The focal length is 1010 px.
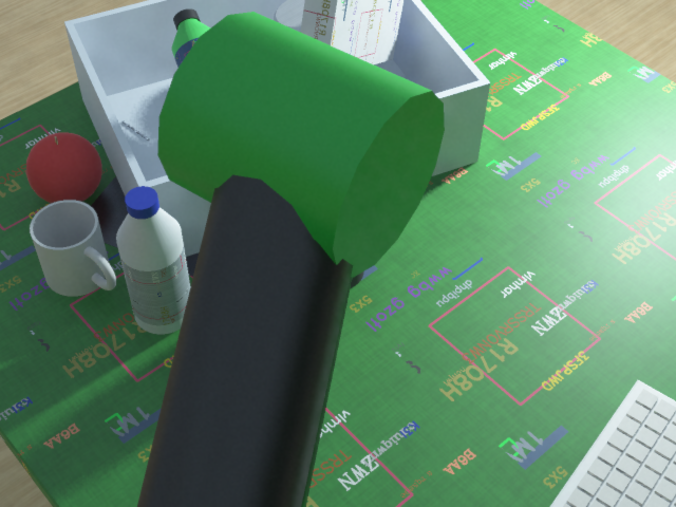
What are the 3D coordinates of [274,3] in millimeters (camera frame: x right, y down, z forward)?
(-81, -317, 1279)

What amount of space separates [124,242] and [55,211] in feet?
0.488

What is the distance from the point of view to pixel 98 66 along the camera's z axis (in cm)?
123.1

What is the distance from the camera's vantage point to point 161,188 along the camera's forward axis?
101.2 cm

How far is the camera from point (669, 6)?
2455 millimetres

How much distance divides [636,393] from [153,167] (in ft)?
1.955

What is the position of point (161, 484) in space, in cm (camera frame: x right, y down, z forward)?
(-8.5, 11.1, 48.3)

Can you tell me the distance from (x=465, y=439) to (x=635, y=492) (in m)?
0.158

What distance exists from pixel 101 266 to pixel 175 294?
84 millimetres

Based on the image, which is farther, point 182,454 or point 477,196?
point 477,196

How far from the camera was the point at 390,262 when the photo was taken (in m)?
1.099

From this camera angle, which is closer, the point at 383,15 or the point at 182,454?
the point at 182,454

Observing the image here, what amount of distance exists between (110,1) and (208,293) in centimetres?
211.3

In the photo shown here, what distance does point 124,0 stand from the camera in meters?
2.457

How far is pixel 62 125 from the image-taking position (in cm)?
123.8

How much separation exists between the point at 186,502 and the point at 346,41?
2.330 ft

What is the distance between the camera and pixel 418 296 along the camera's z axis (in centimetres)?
106.9

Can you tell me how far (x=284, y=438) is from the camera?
48.8cm

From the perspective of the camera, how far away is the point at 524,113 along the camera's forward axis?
4.130ft

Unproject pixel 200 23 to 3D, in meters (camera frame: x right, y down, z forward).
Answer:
(-0.161, -0.268, 1.175)
